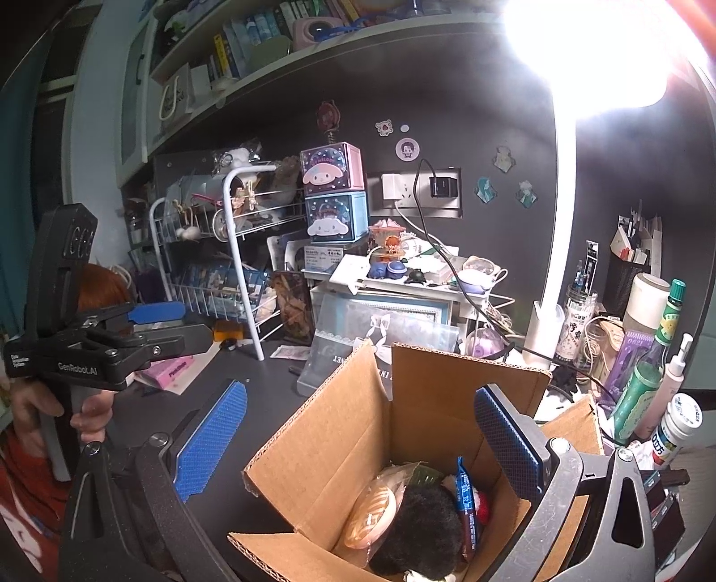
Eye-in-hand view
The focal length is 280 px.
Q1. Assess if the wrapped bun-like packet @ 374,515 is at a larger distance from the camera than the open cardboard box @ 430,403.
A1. no

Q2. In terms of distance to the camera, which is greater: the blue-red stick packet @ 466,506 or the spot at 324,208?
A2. the spot at 324,208

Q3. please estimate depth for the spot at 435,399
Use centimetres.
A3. 22 cm

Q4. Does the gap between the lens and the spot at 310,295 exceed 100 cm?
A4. no

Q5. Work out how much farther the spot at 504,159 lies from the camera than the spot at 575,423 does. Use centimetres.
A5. 27 cm

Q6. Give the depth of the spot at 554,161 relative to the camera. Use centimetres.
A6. 35 cm

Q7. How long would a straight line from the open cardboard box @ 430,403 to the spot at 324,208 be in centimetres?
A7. 37 cm

